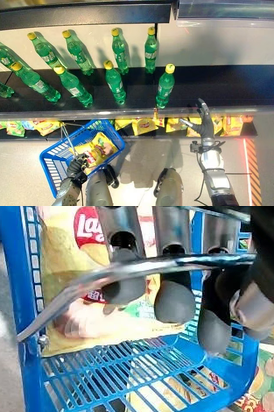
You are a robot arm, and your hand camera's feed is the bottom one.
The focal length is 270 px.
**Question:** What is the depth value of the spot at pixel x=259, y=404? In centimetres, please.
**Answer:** ~47.4 cm

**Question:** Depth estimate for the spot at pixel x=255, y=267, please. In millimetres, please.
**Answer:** ~81 mm

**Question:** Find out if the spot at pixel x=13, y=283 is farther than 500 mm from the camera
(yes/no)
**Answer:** No

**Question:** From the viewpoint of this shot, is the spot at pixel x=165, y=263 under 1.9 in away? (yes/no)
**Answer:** No

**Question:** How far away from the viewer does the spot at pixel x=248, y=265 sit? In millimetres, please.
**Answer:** ~114 mm

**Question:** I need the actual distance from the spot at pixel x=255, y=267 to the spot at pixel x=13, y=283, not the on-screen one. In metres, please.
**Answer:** ~0.185 m

